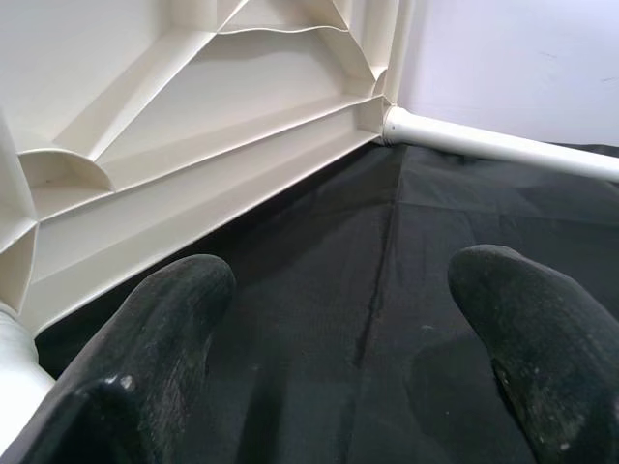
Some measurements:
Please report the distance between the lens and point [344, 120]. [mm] 407 millimeters or so.
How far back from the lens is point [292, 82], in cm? I'd estimate 30.3 centimeters.
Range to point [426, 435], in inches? I'd estimate 6.6 inches.
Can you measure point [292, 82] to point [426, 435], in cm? They're about 25.0 centimeters apart.
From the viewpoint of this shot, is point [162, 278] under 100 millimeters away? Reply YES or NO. YES
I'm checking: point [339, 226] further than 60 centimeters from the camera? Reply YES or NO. NO
